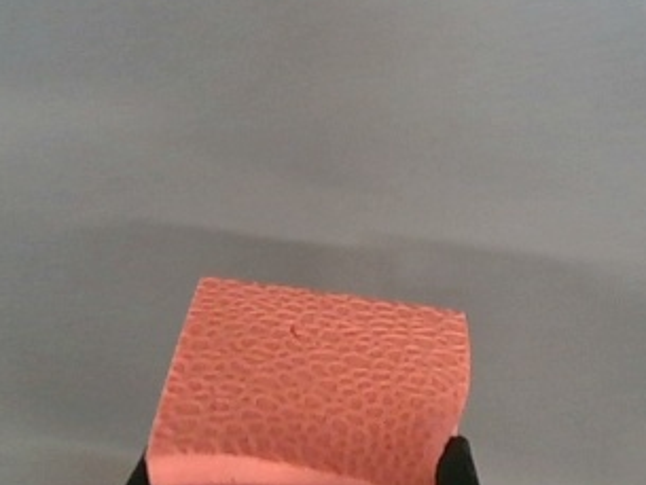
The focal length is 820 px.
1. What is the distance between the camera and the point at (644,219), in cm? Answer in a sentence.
In this image, the depth of the point at (644,219) is roughly 23.4 centimeters.
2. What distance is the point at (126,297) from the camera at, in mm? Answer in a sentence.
Relative to the camera, the point at (126,297) sits at a depth of 261 millimeters.
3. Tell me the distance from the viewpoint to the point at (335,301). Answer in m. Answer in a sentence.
The estimated depth of the point at (335,301) from the camera is 0.174 meters.
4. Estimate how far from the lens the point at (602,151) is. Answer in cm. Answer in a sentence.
The point at (602,151) sits 22.9 centimeters from the camera.
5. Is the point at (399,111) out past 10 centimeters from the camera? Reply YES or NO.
YES.
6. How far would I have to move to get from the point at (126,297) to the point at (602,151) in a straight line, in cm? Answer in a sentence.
The real-world distance between the point at (126,297) and the point at (602,151) is approximately 15.1 centimeters.
